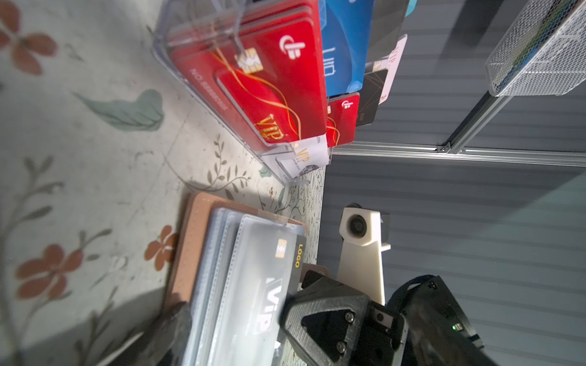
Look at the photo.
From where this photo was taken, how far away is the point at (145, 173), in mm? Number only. 80
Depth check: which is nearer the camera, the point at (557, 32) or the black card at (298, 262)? black card at (298, 262)
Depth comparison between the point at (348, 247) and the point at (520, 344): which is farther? point at (520, 344)
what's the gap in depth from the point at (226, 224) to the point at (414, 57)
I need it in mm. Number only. 406
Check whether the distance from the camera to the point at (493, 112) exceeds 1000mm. Nope
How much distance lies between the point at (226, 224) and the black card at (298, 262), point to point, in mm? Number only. 75
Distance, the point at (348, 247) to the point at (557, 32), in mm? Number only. 415
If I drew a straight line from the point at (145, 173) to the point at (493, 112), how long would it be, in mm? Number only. 803
